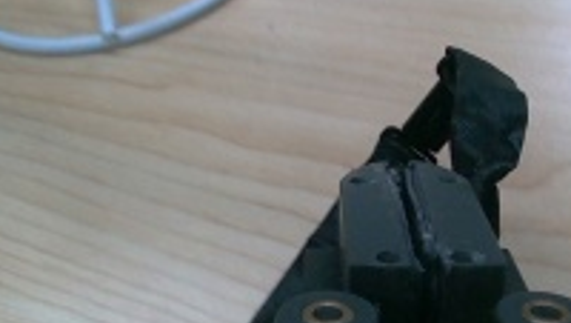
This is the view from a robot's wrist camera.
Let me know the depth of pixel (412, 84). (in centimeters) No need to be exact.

Maybe 20 centimeters.

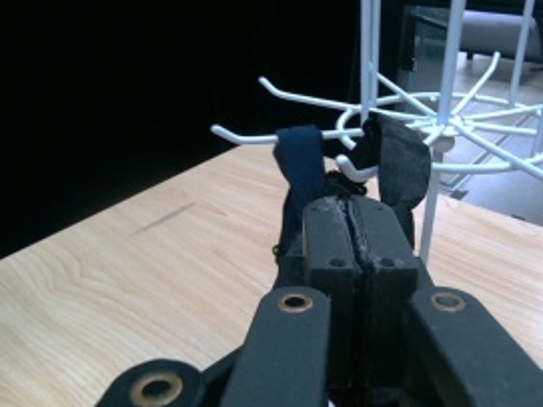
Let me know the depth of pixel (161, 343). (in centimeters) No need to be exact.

Maybe 36 centimeters.

